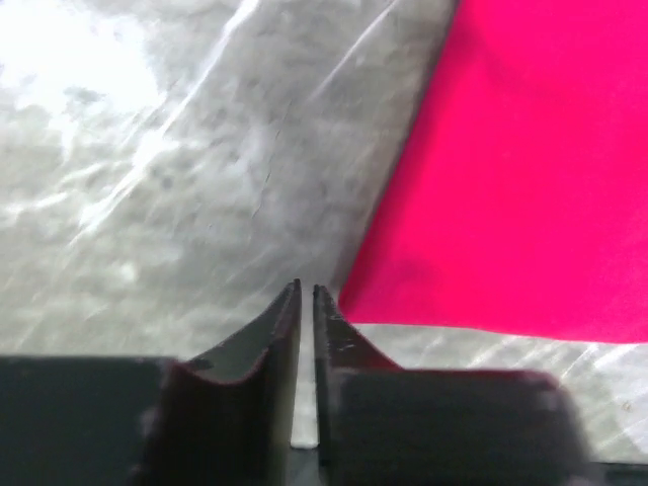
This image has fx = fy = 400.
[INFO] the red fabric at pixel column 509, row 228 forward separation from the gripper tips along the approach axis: 29 millimeters
